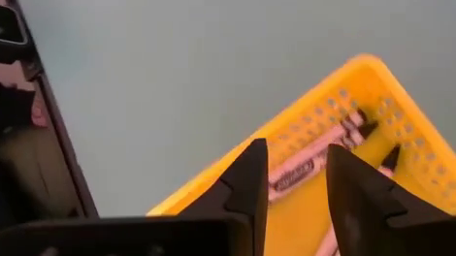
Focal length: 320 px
- approach-axis distance from the fingertips to the stray crayon located at (286, 179): 5.6 centimeters
- the yellow tray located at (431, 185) offset left or right of the gripper: 6.8 centimeters right
- up/down move to align with the yellow tray (tool frame): 3.4 centimeters down
- sideways and up-down fingertip shift to the stray crayon located at (286, 179): 0.1 centimeters left, then 4.6 centimeters down
